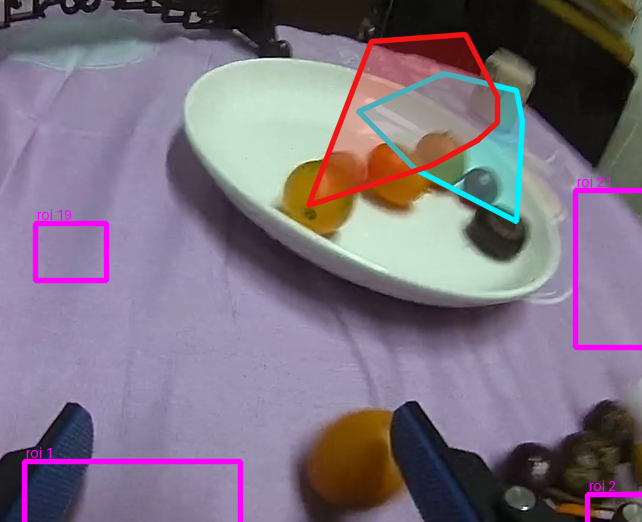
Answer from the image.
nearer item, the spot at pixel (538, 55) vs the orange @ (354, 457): The orange @ (354, 457)
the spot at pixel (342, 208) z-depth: 8 inches
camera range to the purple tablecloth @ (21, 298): 6 inches
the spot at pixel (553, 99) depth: 49 inches
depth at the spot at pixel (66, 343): 6 inches
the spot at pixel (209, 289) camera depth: 8 inches
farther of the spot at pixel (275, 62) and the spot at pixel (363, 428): The spot at pixel (275, 62)
